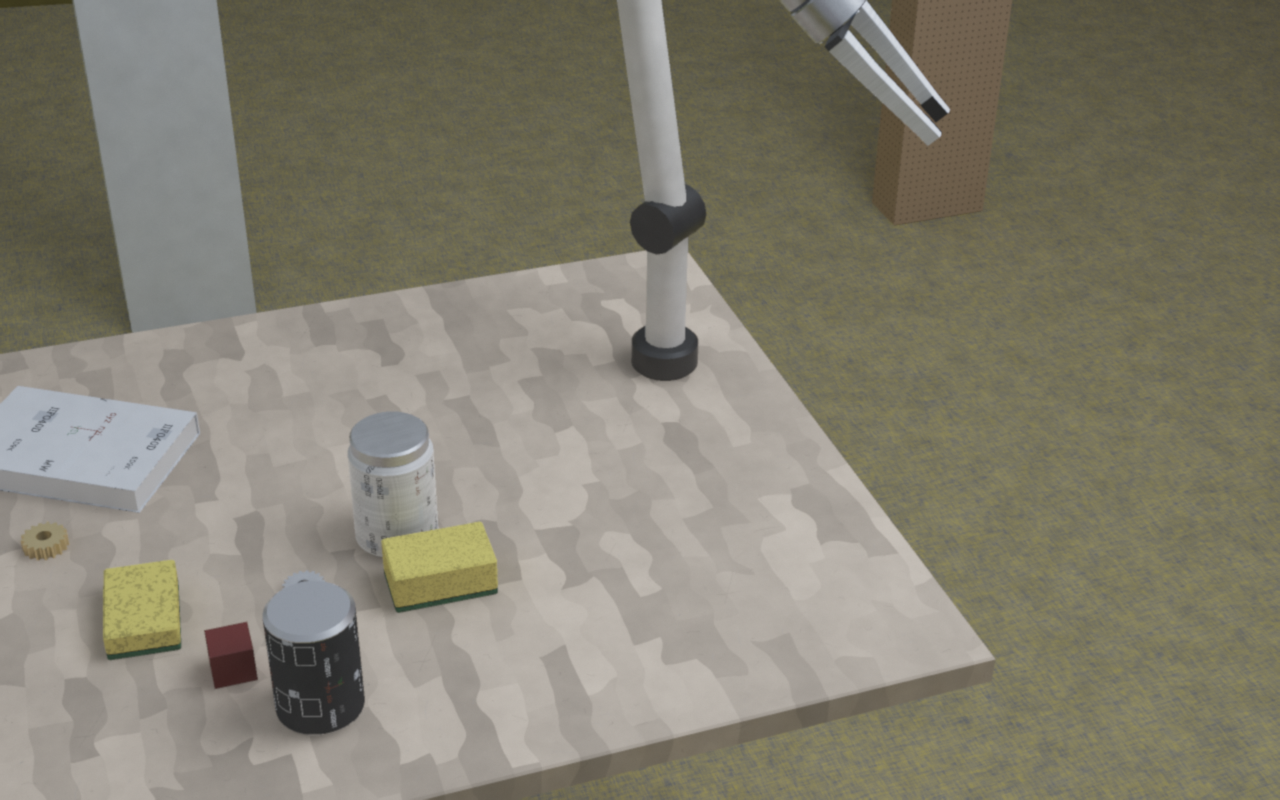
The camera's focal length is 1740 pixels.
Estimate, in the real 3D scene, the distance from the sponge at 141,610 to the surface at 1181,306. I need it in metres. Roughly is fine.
About 2.5 m.
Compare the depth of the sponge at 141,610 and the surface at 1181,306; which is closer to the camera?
That's the sponge at 141,610.
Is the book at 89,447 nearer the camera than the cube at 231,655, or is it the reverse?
It's the cube.
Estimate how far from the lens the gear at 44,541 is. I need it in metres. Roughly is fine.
It's 1.6 m away.
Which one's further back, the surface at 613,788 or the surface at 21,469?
The more distant is the surface at 613,788.
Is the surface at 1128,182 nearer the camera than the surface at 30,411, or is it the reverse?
The surface at 30,411.
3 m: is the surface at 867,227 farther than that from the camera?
Yes
